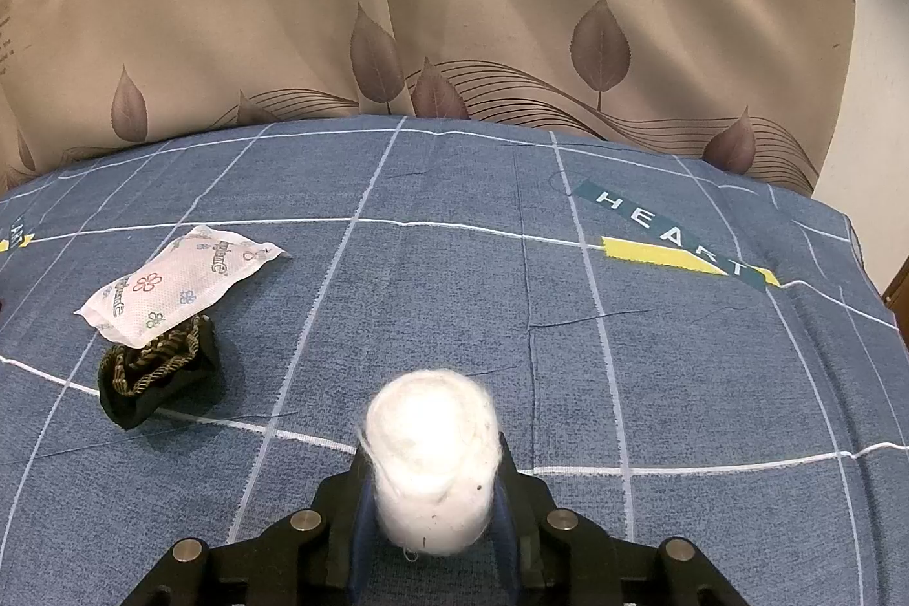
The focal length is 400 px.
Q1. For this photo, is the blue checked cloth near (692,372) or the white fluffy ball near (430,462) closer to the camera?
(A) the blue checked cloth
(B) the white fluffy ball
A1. (B)

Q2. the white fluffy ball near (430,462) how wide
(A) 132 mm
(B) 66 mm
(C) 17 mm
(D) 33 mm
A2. (D)

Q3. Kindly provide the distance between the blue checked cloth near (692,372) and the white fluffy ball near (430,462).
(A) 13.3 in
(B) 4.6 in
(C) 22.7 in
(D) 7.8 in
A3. (B)

